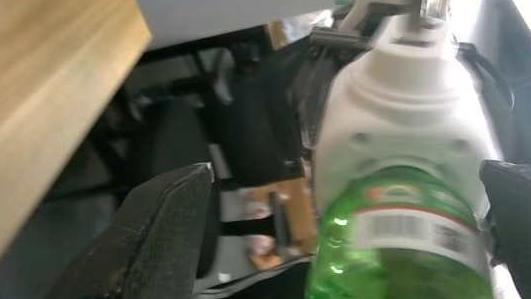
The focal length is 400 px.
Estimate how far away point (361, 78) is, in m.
0.115
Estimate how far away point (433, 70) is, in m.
0.109
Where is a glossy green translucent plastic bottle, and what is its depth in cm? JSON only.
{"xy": [399, 286], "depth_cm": 9.0}
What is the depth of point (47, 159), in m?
0.304
